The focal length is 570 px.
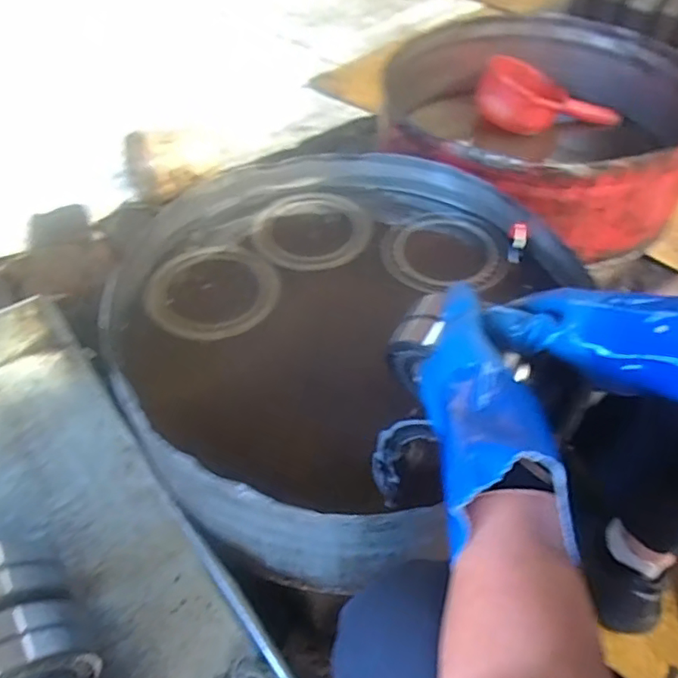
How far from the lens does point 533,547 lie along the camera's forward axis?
1.024ft

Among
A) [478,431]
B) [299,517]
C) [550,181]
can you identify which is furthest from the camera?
[550,181]

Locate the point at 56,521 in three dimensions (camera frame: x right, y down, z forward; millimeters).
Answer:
(-360, 233, 728)

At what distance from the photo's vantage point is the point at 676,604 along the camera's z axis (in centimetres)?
76.7

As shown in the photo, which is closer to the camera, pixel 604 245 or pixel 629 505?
pixel 629 505

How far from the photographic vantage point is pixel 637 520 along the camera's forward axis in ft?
2.181

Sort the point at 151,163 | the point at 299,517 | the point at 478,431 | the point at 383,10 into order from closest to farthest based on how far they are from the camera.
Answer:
the point at 478,431 → the point at 299,517 → the point at 151,163 → the point at 383,10

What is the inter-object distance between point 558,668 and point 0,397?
84.0 centimetres

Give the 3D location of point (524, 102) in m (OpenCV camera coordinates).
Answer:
(0.346, -0.440, 1.063)

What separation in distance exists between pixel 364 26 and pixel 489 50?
1114 millimetres

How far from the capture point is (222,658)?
2.052ft

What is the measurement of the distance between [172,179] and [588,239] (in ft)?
2.829

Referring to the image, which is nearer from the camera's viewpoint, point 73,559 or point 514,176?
point 73,559

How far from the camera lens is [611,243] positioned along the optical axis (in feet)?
2.887

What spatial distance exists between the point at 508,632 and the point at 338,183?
71.3cm

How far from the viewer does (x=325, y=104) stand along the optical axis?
1.783 meters

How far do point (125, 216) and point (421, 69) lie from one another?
2.286ft

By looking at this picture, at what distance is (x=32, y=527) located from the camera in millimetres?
722

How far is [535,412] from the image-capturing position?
37.1 centimetres

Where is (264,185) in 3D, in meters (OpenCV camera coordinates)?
(-0.110, -0.228, 0.844)

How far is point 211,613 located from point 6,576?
21.9cm

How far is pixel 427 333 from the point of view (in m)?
0.474
